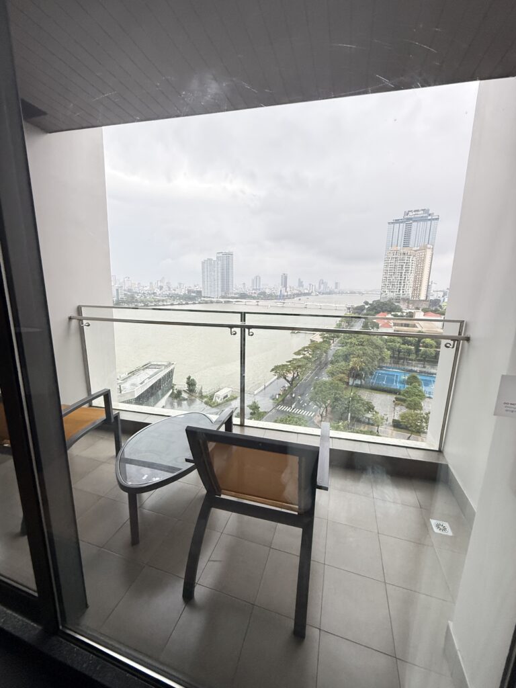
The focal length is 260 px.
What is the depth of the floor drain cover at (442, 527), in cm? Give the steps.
Edge pixels: (430, 519), (452, 535)
Real span ≈ 14.6 cm
Span in pixels = √((452 - 430)² + (535 - 519)²) = 27 px
Depth = focal length · real span / span in pixels = 260 · 14.6 / 27 = 140.6 cm
